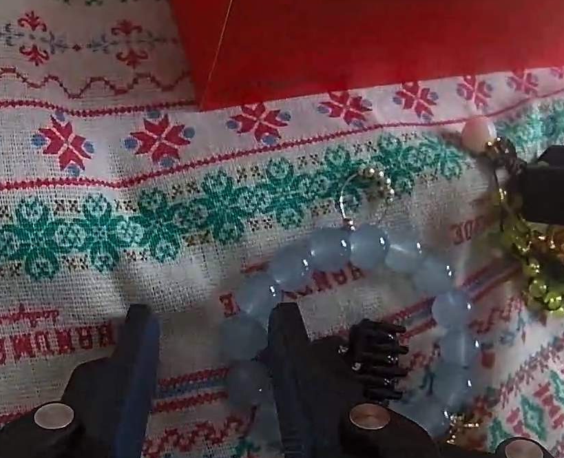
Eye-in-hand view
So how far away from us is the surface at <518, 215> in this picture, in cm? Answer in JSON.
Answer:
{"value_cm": 15.0}
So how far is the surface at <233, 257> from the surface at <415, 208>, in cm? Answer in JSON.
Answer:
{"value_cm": 5.4}
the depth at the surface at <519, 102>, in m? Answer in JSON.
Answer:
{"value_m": 0.174}
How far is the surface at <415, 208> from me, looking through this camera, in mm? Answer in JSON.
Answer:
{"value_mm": 144}
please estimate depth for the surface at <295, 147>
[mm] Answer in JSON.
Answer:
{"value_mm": 139}
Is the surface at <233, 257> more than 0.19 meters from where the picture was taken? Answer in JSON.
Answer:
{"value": false}
